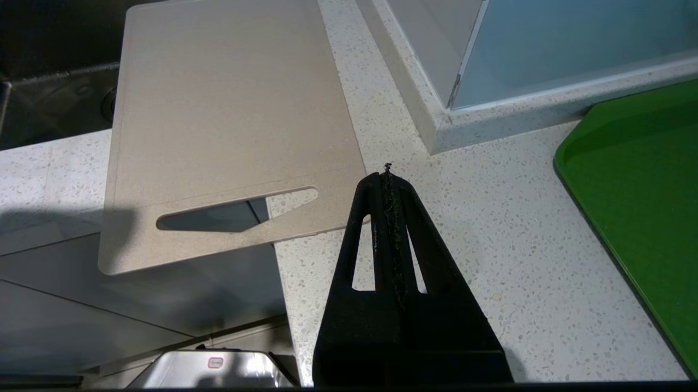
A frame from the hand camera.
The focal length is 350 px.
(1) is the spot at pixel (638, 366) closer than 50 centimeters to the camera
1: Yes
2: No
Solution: 1
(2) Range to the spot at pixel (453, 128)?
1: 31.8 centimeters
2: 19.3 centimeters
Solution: 1
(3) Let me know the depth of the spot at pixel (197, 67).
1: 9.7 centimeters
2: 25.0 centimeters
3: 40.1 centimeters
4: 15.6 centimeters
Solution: 3
